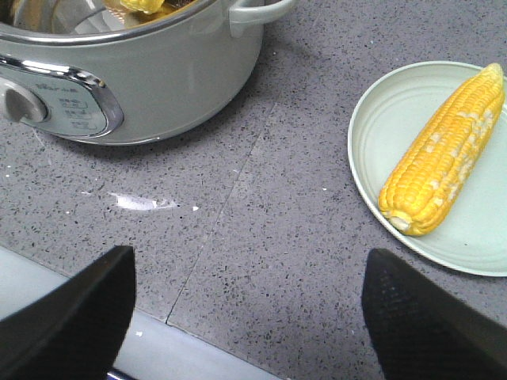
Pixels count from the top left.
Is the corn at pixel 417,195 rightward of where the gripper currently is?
Yes.
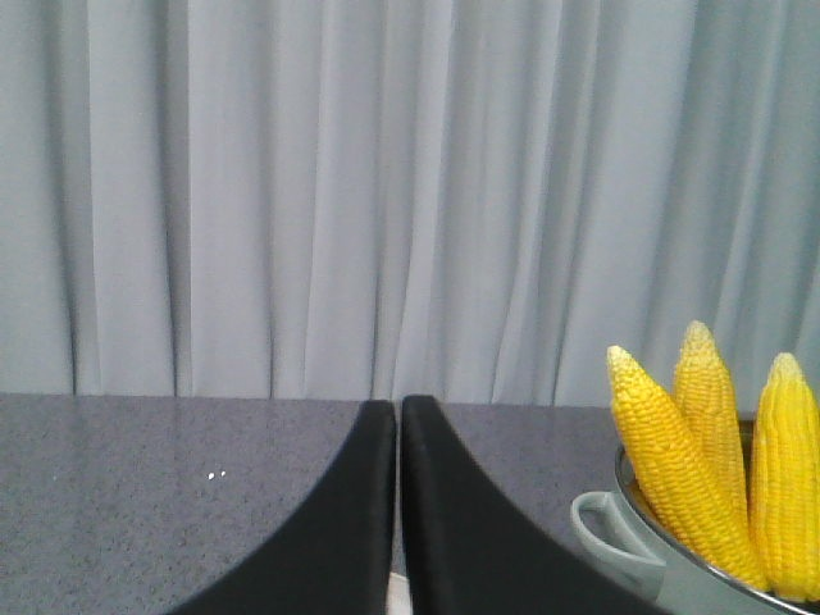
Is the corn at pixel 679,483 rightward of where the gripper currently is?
Yes.
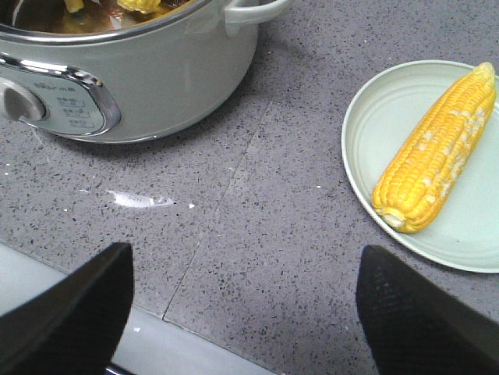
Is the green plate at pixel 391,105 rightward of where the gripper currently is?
Yes.
